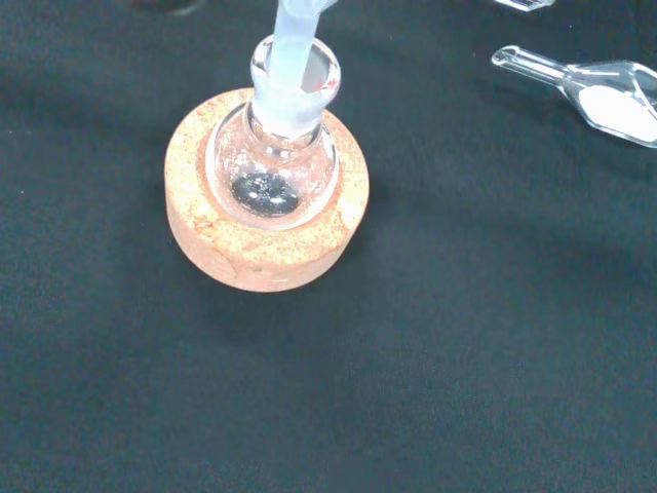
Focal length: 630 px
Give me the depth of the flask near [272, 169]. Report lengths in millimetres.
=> 227
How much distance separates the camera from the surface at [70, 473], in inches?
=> 8
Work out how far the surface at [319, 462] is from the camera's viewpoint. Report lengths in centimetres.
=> 23
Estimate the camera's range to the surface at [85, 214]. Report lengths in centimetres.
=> 25
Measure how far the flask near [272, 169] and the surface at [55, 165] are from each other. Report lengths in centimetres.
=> 9
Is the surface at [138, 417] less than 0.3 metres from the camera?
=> Yep.
